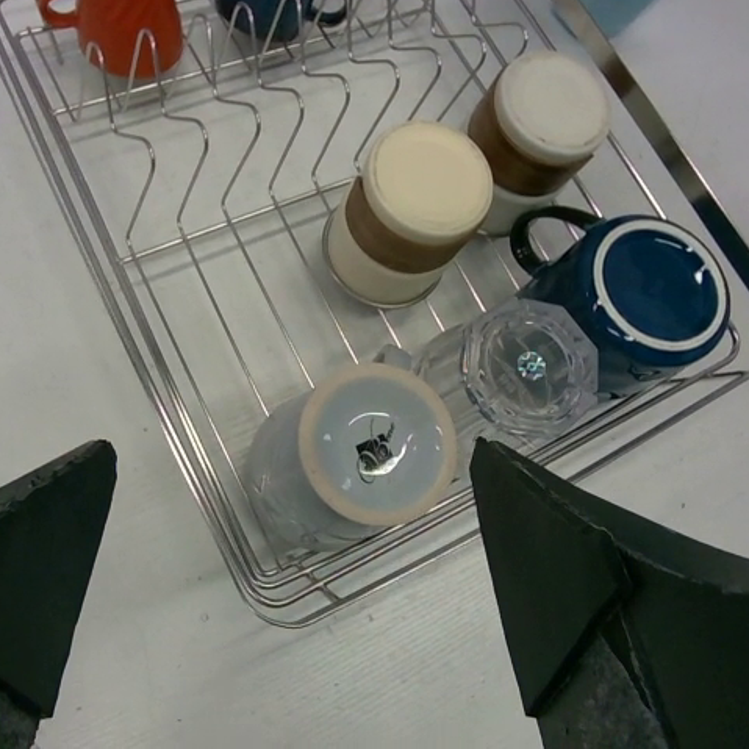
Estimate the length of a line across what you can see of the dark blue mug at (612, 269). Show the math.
Real size ~ 10.9 cm
Edges: (560, 206), (689, 363)
Apparent size = sqrt((689 - 560)**2 + (363 - 206)**2) = 203 px
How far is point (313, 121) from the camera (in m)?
0.42
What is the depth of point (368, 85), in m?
0.44
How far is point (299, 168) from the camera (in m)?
0.41
